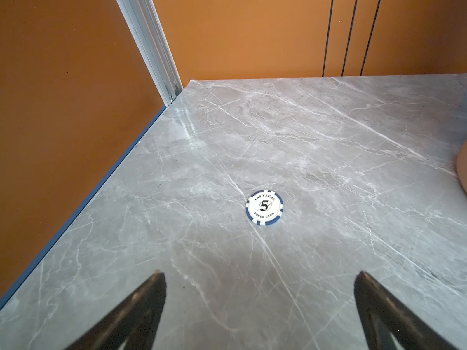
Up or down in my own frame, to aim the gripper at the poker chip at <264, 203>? It's down.
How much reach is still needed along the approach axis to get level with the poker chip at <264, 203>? 0.111 metres from the fingertips.
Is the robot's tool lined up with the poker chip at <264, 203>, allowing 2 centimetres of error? No.
